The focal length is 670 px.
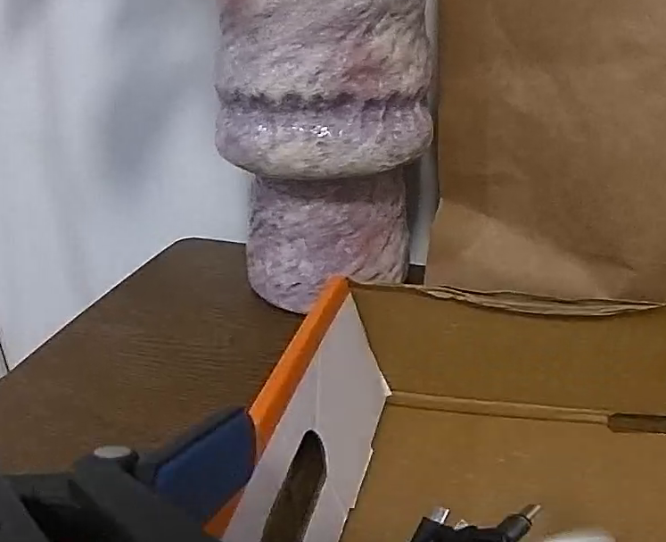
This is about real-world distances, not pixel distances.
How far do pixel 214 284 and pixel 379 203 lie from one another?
141mm

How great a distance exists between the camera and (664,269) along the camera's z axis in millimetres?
355

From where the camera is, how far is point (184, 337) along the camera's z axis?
0.408 metres

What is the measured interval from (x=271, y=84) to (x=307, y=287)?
128mm

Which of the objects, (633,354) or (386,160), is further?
(386,160)

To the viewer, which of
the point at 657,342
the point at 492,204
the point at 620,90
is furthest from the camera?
the point at 492,204

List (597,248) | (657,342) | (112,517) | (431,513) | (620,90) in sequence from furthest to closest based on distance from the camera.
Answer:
(597,248) → (620,90) → (657,342) → (431,513) → (112,517)

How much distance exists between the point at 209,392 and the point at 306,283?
0.314 ft

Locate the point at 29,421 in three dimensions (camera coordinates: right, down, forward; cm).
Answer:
(-17.0, 8.1, 33.5)

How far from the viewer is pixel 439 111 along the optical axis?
1.330ft

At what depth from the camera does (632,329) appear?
28.4 cm

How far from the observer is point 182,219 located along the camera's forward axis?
58.1 cm

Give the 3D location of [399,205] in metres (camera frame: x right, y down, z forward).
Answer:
(0.043, -0.042, 0.424)

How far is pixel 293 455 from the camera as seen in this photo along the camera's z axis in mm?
233

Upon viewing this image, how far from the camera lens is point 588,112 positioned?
1.148ft

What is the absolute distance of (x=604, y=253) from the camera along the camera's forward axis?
1.212ft

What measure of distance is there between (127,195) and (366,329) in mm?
359

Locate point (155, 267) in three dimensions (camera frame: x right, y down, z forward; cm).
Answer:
(-13.8, -0.2, 50.2)

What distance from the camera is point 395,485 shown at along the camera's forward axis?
11.17 inches

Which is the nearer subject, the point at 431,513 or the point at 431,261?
the point at 431,513

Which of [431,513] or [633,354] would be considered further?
[633,354]

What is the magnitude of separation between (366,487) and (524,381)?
9.4cm

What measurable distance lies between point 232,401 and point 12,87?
1.487 feet
